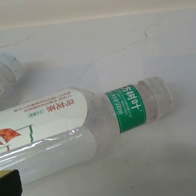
Would the gripper still be short of the green-banded bottle seen at [81, 126] after advancing 10 cm in the direction it points?

No.

How far must the arm move sideways so the gripper is aligned with the green-banded bottle seen at [81, 126]? Give it in cm. Reply in plain English.

The lateral move that lines the hand up with the green-banded bottle seen at [81, 126] is 2.8 cm left.

